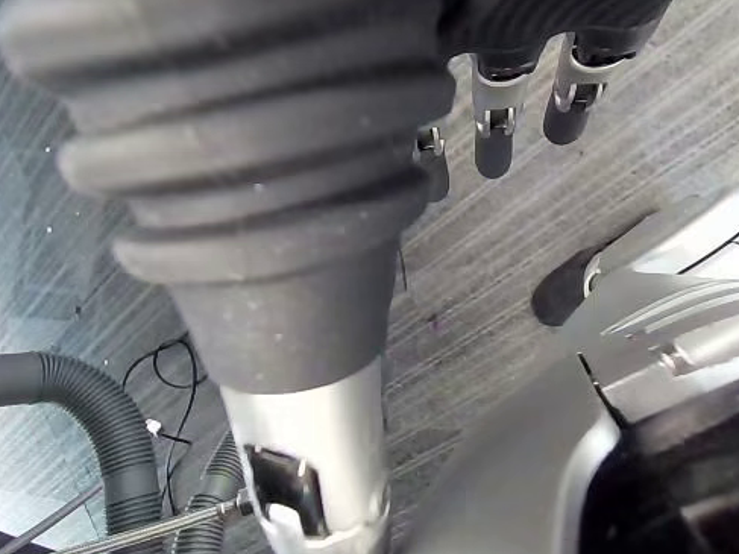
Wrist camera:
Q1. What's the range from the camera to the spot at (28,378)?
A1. 49.8 centimeters.

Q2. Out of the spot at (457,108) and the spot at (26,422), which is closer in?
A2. The spot at (457,108).

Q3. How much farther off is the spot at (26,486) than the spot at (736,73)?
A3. 44.2 centimeters.

